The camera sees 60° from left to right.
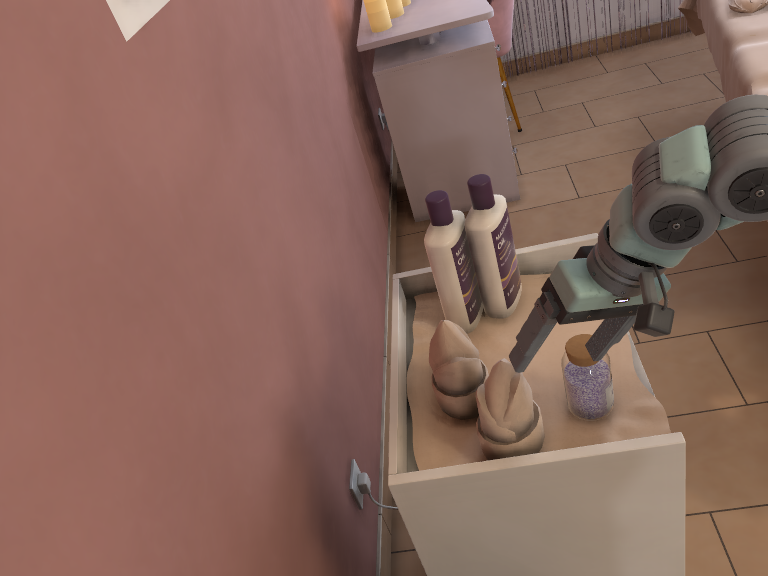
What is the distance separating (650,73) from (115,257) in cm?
341.5

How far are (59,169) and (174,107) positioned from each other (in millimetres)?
340

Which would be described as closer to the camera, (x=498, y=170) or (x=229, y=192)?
(x=229, y=192)

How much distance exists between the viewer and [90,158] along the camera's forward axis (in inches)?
30.23

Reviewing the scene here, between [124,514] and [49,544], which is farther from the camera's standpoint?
[124,514]

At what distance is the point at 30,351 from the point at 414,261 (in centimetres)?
218.3

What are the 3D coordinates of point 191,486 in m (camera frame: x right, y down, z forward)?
(-0.244, 0.252, 0.844)

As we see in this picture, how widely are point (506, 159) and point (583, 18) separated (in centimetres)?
154.1

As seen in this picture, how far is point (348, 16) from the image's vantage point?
2889mm

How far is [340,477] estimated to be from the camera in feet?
4.812

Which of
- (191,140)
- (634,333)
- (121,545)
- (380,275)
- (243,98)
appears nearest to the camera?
(121,545)

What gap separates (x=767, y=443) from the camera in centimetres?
169.4

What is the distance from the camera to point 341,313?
5.771 ft

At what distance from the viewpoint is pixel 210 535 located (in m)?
0.866

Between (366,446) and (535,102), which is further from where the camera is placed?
(535,102)

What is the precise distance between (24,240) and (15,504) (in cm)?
24.1

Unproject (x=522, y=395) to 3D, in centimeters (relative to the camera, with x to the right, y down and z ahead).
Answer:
(18.9, 14.6, 90.6)

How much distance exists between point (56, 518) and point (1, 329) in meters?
0.178

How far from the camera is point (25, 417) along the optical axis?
0.591 meters

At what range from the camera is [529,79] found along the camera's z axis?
387.5 centimetres

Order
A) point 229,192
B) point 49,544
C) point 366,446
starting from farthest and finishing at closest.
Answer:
point 366,446
point 229,192
point 49,544

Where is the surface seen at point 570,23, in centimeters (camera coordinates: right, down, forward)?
(106.4, -150.9, 379.9)

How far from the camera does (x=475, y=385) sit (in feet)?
3.346
